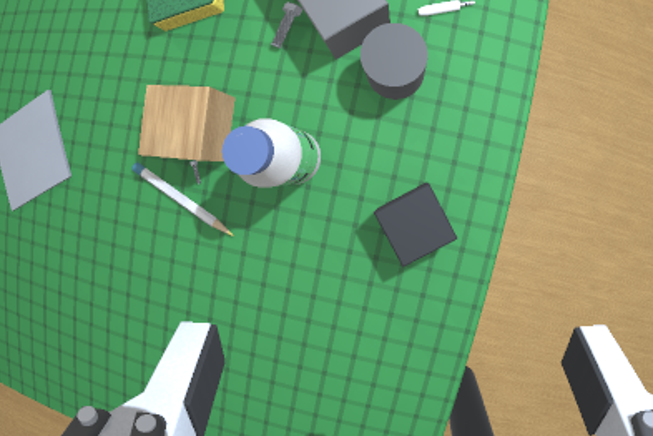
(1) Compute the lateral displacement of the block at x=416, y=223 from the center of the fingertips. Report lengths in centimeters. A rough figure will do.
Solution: Right: 3 cm
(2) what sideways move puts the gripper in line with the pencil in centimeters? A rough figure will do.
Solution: Left: 18 cm
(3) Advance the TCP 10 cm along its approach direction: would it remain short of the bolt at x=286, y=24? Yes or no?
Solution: Yes
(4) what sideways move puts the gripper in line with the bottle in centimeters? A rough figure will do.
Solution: Left: 7 cm
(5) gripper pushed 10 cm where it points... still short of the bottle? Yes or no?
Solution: Yes
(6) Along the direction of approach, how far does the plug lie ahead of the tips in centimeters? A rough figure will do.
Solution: 33 cm
